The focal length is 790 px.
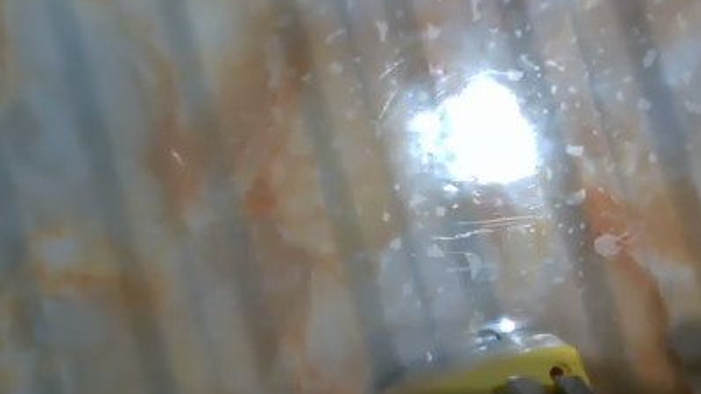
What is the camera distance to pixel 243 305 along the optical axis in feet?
1.09

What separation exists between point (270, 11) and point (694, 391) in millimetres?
232

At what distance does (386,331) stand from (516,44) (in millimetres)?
129

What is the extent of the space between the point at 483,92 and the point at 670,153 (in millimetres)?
80

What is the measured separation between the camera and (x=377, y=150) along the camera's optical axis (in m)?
0.33

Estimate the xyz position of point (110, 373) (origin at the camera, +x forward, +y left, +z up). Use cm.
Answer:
(33.6, 9.8, -7.3)

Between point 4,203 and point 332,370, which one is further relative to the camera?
point 4,203

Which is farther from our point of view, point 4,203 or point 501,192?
point 4,203

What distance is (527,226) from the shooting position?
32.0 cm

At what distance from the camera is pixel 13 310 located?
0.34 m

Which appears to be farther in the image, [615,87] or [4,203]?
[4,203]

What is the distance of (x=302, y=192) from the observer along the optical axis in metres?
0.33

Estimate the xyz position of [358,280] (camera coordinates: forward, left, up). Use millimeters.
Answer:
(327, -3, -34)

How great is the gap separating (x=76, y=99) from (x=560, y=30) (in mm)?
204

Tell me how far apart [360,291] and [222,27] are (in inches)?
4.90

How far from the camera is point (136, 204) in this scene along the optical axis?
340 mm

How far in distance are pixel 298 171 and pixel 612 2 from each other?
0.15m

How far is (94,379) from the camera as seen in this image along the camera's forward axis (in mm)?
337

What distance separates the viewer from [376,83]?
0.33 m

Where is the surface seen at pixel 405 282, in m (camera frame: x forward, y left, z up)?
(0.324, -0.023, -0.035)

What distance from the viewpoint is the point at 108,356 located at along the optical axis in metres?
0.34
